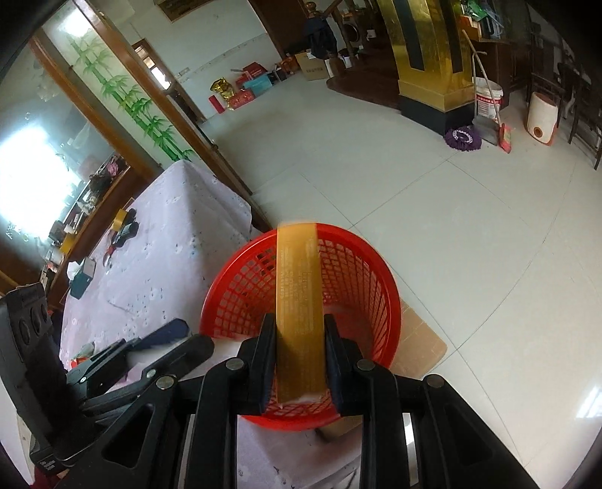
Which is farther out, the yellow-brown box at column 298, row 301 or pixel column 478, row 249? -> pixel column 478, row 249
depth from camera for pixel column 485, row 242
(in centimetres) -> 84.8 centimetres
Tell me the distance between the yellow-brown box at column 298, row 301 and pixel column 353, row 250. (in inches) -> 5.4 inches
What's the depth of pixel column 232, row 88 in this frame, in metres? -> 3.150 metres
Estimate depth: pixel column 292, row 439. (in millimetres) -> 212 millimetres
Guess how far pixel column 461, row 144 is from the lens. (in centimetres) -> 111.9 centimetres
